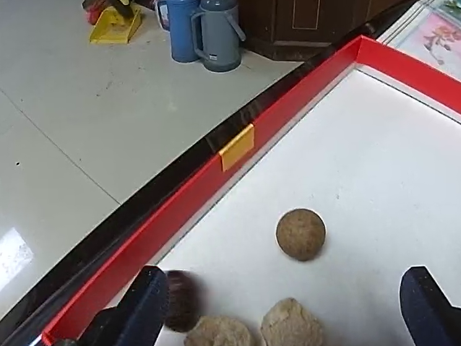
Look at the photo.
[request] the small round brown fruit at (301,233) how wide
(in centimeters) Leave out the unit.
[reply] 2.2
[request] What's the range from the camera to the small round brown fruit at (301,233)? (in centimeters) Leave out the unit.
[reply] 16.1
